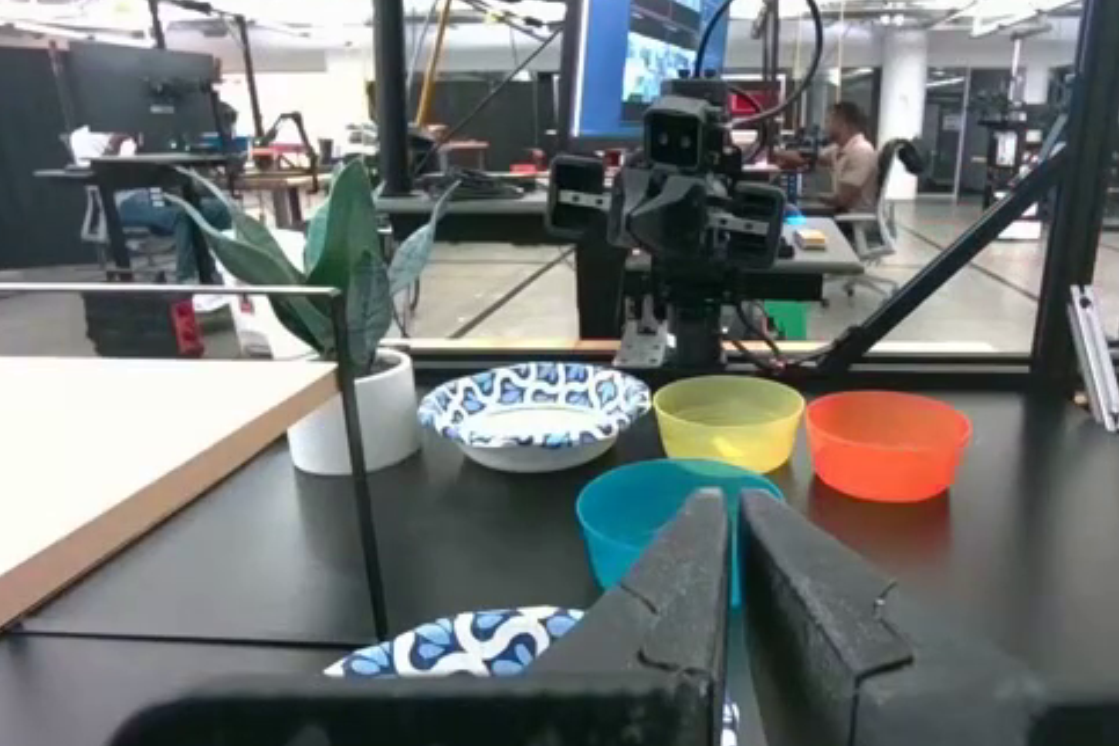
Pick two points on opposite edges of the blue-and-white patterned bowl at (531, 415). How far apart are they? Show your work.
Physical size ~ 17.3 cm
Edge pixels: (420, 417), (640, 417)
Size in pixels = 640 - 420 = 220 px
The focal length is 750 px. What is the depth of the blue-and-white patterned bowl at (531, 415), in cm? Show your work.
Distance from the camera = focal length * physical size / size in pixels = 750 * 17.3 / 220 = 59.0 cm
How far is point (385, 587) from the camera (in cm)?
43.3
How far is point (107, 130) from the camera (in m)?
3.939
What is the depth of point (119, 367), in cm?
33.5
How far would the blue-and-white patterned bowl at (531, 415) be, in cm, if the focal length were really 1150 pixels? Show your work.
Distance from the camera = focal length * physical size / size in pixels = 1150 * 17.3 / 220 = 90.4 cm
